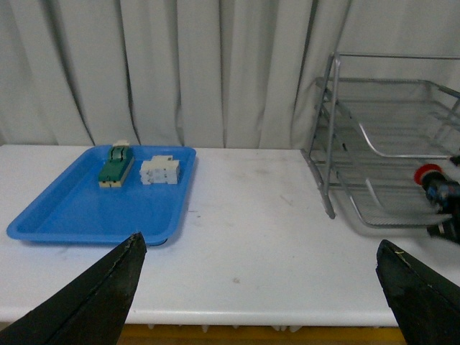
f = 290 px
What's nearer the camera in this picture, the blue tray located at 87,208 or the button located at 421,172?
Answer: button
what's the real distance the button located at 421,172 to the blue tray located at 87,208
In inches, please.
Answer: 22.9
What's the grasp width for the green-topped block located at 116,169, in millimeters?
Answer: 51
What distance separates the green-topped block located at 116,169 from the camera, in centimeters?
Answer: 60.3
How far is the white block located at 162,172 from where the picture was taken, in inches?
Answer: 23.2
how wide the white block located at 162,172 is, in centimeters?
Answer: 7.9
